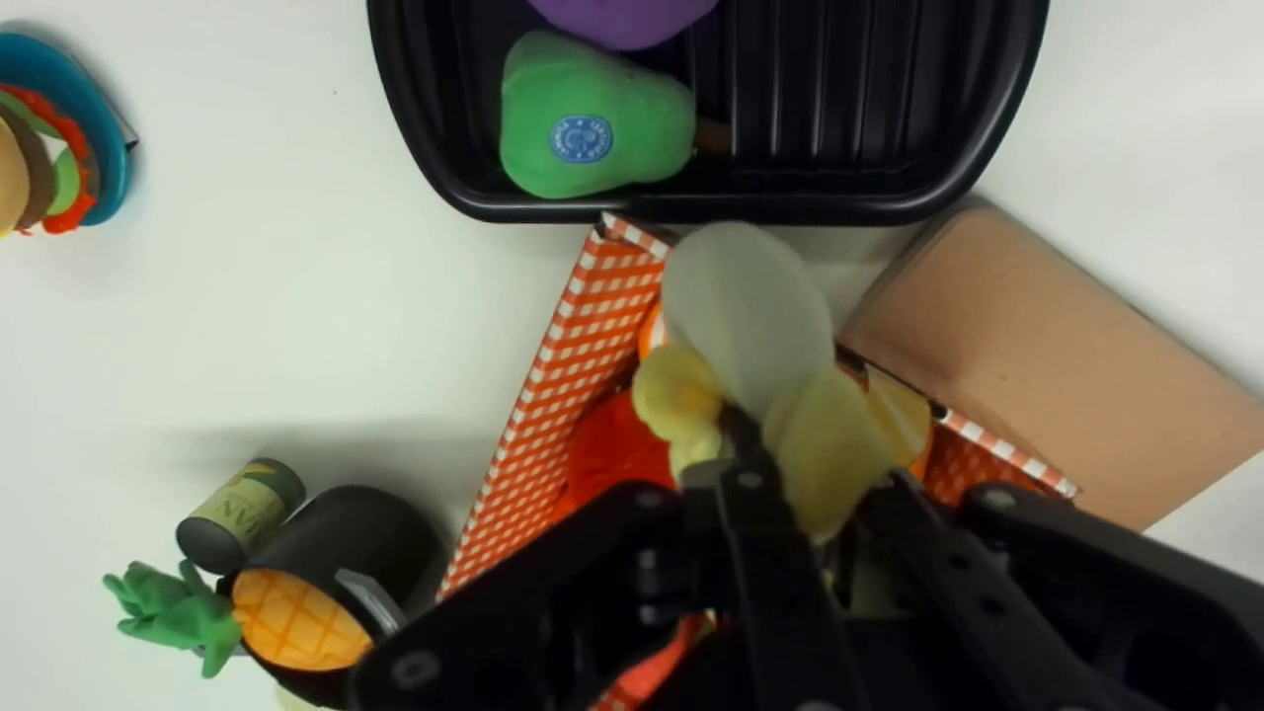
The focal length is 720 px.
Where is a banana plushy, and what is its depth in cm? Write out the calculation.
Position in the image: (744, 356)
Endpoints: (670, 442), (832, 340)
Size in pixels = √((832 - 670)² + (442 - 340)²) = 191 px
Real size ≈ 4.1 cm
Distance from the camera = focal length · real size / size in pixels = 720 · 4.1 / 191 = 15.5 cm
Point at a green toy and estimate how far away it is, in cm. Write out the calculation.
Position in the image: (178, 610)
Endpoints: (121, 577), (238, 642)
Size in pixels = √((238 - 121)² + (642 - 577)²) = 134 px
Real size ≈ 7.1 cm
Distance from the camera = focal length · real size / size in pixels = 720 · 7.1 / 134 = 38.1 cm
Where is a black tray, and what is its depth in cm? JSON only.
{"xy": [862, 90], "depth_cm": 29.6}
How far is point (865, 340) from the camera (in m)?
0.332
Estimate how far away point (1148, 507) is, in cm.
34.2
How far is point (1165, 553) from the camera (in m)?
0.106
